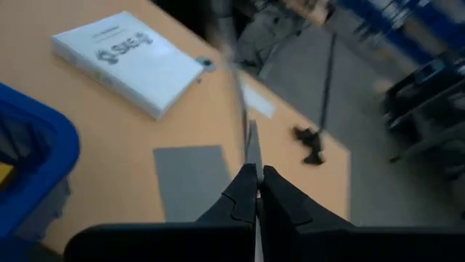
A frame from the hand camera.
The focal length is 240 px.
(1) Please work out how wide the white box is. Reply in plain English.
Solution: I'd put it at 29.8 centimetres.
(2) What is the depth value of the white box? Reply in plain English.
Solution: Approximately 60.4 centimetres.
(3) If I'm looking through this camera, how far away is the grey divider sheet near (194, 178)? Reply in plain English.
Solution: I'd estimate 55.4 centimetres.
